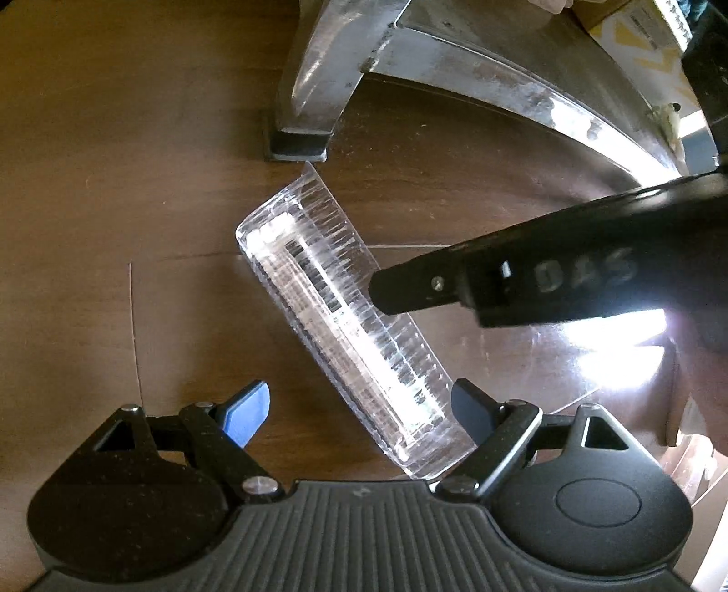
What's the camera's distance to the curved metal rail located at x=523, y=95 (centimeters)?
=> 15.1
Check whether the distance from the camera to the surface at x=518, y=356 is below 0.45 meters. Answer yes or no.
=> Yes.
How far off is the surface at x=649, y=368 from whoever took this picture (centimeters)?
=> 38.8
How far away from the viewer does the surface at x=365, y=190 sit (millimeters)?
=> 218
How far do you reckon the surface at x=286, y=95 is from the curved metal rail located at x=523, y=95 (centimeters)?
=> 12.9
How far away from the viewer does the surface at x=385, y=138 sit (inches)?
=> 8.9
